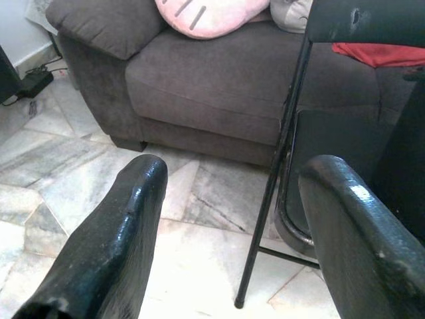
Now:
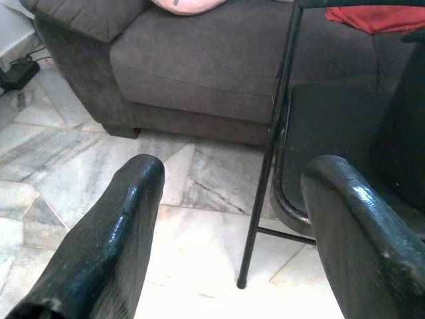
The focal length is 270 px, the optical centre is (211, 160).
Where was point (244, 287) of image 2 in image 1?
[241, 307]
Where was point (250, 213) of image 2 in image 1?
[251, 232]
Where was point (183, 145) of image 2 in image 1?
[188, 161]
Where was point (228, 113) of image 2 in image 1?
[235, 133]
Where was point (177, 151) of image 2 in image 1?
[182, 166]
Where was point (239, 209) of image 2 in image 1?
[240, 227]
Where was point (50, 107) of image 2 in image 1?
[60, 116]
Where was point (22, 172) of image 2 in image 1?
[28, 178]
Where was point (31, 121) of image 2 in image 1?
[41, 128]
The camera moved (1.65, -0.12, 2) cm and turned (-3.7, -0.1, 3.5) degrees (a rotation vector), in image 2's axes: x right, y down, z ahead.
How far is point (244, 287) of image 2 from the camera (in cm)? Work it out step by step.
Match in image 1: (241, 307)
Lens distortion: small
With the camera's turn undone = (241, 307) rotated by (3.7, 0.1, -3.5) degrees = (249, 283)
Shift in x = 249 - 244 = 5 px, too small to triangulate
Depth by eye ≈ 69.3 cm
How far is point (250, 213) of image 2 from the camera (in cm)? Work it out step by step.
Match in image 1: (251, 232)
Lens distortion: small
With the camera's turn undone = (251, 232) rotated by (3.7, 0.1, -3.5) degrees = (255, 211)
Shift in x = 255 - 250 = 5 px, too small to triangulate
Depth by eye ≈ 82.9 cm
